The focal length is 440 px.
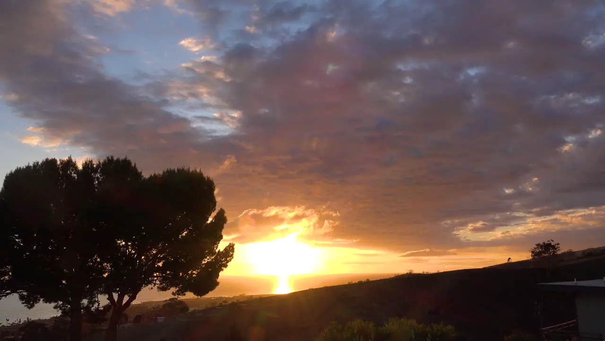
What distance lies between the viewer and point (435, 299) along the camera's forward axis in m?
40.2

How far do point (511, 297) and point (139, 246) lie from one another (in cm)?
3181

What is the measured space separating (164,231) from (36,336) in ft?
51.6

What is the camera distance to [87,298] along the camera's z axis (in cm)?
2580

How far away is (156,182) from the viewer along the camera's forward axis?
90.4 ft

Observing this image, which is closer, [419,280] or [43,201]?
[43,201]

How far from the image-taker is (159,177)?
28344 mm

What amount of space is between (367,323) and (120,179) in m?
17.0

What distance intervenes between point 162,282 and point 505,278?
32.6 metres

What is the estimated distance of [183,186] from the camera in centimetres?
2752

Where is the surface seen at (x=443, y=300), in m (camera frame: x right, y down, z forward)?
(12.67, 11.70, 39.56)

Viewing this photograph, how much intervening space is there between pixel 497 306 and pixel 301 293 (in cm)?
2035

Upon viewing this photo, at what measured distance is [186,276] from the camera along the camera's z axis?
27.5 m

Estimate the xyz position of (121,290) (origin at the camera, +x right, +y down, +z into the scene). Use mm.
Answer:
(-10905, 7209, 26500)

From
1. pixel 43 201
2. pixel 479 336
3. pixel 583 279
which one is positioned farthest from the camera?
pixel 583 279

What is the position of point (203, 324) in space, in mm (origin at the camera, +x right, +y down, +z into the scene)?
(-8453, 13156, 37781)

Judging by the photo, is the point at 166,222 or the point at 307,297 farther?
the point at 307,297

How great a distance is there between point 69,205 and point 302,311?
23235 mm

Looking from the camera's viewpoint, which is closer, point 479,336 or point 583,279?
point 479,336

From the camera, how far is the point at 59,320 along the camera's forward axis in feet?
127

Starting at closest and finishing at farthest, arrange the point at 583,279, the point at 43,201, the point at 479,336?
the point at 43,201, the point at 479,336, the point at 583,279

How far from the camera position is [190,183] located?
91.9 ft

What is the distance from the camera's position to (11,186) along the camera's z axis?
83.0ft
